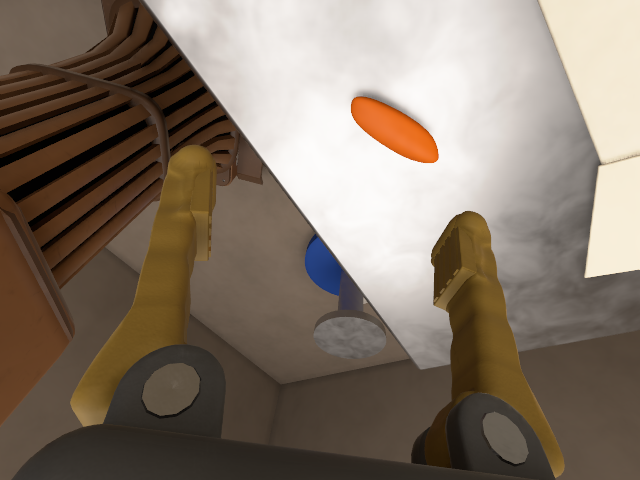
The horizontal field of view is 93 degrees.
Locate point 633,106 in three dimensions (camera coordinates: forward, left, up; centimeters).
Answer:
(25.0, -26.0, 11.1)

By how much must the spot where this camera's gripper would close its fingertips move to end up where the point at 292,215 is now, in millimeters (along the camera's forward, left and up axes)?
(1163, 124, 90)

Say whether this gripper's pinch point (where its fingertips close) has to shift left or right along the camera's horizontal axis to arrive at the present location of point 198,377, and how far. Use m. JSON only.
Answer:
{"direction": "left", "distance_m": 0.028}

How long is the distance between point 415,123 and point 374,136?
3.7 centimetres

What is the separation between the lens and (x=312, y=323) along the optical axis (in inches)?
69.68

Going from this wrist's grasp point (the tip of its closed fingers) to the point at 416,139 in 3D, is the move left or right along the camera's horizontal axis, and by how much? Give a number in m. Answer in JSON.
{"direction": "right", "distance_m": 0.080}

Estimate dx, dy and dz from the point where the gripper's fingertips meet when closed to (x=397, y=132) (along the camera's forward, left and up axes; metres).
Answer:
(0.132, -0.062, 0.080)

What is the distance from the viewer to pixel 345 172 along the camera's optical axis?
0.320 m

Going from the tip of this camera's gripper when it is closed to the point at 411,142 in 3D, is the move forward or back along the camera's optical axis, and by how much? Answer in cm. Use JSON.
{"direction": "forward", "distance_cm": 13.7}

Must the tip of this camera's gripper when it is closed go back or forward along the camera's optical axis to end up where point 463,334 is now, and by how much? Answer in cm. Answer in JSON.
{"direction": "back", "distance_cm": 4.2}

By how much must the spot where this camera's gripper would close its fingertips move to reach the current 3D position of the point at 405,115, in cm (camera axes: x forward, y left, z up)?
(13.1, -6.9, 9.5)

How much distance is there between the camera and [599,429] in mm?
1227

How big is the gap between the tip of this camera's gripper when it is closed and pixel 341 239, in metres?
0.244

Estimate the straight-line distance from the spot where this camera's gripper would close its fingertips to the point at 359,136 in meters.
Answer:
0.184

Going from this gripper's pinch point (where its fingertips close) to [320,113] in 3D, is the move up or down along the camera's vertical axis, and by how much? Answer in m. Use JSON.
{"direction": "up", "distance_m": 0.105}

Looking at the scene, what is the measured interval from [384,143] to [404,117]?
0.028m

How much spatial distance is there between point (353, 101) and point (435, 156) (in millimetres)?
91

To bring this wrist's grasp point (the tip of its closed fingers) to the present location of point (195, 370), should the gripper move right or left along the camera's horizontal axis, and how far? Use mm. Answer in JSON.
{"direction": "left", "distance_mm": 29}

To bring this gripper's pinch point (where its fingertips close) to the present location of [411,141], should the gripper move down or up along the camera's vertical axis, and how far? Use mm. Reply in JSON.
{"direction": "up", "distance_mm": 74}

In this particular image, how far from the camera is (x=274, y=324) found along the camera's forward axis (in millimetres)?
1819
